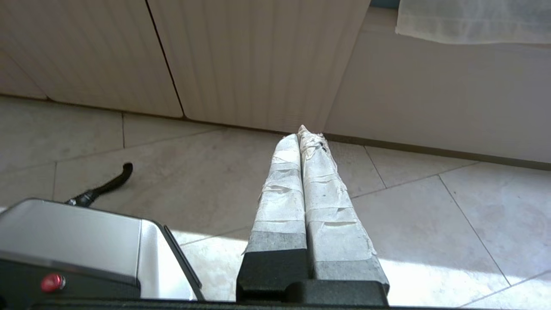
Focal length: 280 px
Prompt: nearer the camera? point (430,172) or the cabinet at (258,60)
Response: The cabinet at (258,60).

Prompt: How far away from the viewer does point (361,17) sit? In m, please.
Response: Around 0.509 metres.

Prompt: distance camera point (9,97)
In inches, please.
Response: Around 35.5 inches.

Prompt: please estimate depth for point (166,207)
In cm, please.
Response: Around 75.2 centimetres.

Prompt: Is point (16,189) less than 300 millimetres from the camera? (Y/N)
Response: N.

